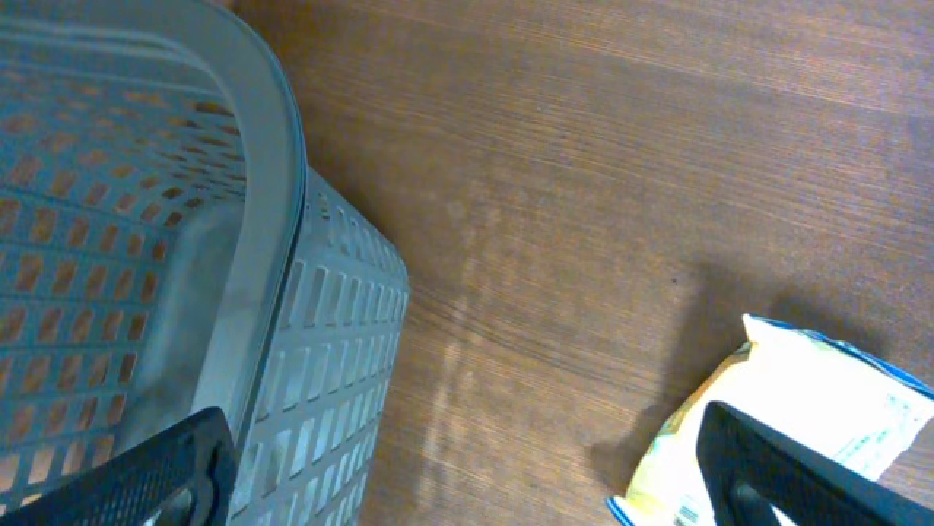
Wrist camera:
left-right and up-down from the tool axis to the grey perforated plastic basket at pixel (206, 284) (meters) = left 0.243, then down 0.136
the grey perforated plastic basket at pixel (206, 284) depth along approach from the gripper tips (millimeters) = 312
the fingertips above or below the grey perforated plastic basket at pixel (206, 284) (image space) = below
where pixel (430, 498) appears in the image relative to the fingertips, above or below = below
